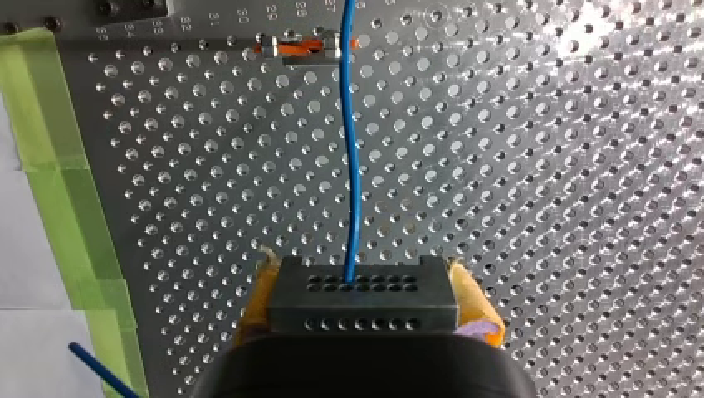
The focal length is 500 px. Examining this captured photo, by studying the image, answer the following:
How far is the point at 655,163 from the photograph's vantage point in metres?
0.364

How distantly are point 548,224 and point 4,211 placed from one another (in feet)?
1.387

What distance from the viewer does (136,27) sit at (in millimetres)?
345

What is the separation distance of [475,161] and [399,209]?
0.067 m

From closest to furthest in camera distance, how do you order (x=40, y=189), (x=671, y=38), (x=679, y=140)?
(x=671, y=38), (x=679, y=140), (x=40, y=189)

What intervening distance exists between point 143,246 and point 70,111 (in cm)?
11.2

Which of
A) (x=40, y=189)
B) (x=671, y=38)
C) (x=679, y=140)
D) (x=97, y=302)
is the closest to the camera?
(x=671, y=38)

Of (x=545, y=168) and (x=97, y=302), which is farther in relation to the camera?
(x=97, y=302)

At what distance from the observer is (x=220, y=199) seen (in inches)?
15.19

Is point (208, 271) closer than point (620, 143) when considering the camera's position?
No

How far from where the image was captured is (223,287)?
0.408 metres

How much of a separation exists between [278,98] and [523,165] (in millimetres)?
185

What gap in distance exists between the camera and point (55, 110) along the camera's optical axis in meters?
0.365

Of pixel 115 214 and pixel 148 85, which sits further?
pixel 115 214

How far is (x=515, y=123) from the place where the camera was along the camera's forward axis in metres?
0.358

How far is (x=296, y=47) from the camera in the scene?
0.199m

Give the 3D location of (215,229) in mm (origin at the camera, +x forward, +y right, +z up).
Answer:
(391, -109, -13)

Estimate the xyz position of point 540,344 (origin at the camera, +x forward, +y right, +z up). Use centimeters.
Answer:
(41.5, 15.4, -10.9)

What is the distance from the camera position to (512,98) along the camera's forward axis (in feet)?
1.157

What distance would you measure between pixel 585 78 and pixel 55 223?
40.9 cm

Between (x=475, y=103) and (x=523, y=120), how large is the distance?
1.45 inches

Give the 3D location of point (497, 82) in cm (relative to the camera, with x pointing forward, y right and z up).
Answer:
(35.0, 10.0, 9.1)

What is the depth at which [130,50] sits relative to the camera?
0.350 metres
